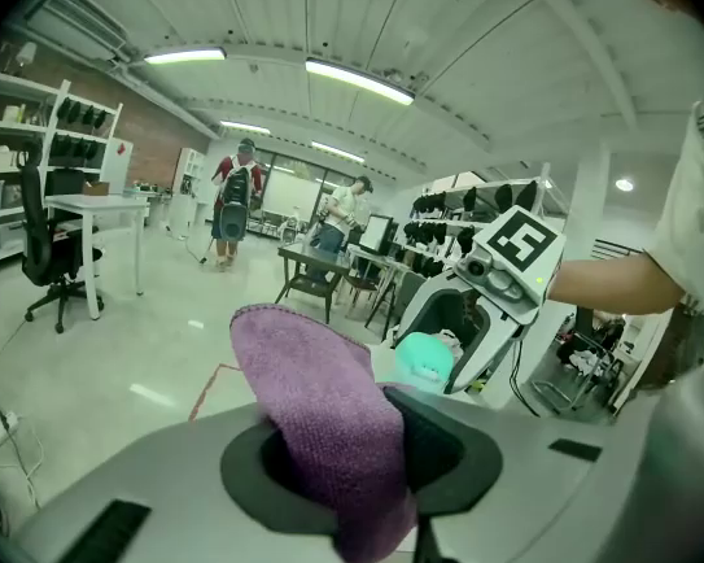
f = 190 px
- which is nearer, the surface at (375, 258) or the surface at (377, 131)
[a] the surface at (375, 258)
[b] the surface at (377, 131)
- a
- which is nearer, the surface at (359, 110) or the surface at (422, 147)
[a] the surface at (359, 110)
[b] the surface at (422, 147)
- a
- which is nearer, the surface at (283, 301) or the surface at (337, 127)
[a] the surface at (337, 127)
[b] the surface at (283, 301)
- b
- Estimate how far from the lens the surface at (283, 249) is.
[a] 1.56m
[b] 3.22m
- a
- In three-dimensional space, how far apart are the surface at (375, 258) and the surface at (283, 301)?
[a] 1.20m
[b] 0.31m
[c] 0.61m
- a
